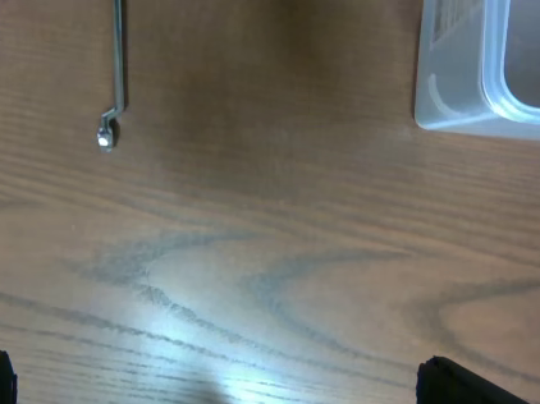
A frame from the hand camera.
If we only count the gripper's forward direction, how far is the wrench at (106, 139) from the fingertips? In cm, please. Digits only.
19.1

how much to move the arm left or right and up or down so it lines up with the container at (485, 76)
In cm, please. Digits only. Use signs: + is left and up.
[-11.1, 5.5]

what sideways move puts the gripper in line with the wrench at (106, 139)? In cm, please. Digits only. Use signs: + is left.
7.0

